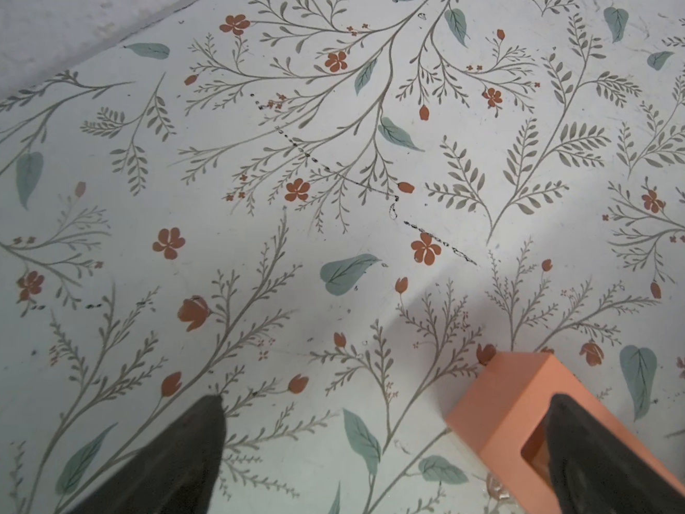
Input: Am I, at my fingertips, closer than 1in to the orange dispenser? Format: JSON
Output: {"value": false}
